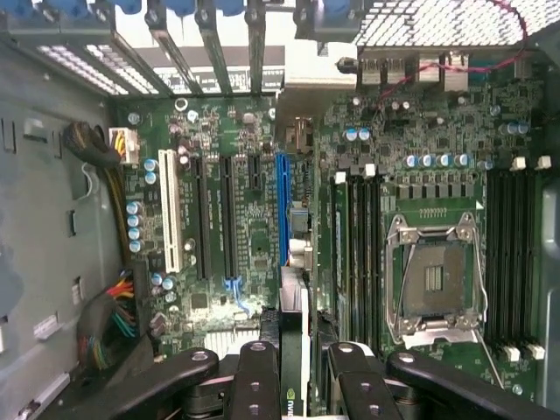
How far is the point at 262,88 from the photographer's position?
0.238 metres

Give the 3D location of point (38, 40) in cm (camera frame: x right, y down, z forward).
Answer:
(-10.1, -7.3, 14.3)

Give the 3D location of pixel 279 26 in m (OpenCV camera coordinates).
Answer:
(0.000, -0.080, 0.147)

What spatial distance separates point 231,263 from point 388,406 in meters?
0.191

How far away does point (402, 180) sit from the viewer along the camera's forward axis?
262 mm

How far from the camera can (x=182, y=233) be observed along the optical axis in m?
0.253

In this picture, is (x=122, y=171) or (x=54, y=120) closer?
(x=54, y=120)

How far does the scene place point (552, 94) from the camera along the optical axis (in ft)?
0.845

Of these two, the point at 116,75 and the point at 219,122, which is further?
the point at 219,122

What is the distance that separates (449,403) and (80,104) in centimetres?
23.2

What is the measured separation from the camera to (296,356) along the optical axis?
0.419 feet

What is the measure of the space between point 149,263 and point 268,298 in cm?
9.2

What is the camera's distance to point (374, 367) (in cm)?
10.1

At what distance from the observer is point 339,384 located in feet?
0.280

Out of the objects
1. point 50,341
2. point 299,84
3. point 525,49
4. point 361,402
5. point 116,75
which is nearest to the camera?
point 361,402

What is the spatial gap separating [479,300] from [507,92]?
0.165 m

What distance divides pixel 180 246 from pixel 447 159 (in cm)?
20.7

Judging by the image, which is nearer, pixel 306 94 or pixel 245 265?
pixel 306 94

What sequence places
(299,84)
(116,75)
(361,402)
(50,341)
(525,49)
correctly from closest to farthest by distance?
(361,402), (299,84), (50,341), (116,75), (525,49)

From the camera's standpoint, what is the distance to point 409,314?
0.883ft

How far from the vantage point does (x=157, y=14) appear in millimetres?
138

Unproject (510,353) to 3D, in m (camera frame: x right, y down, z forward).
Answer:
(0.178, 0.108, 0.262)

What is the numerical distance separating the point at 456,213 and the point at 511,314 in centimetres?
9.5
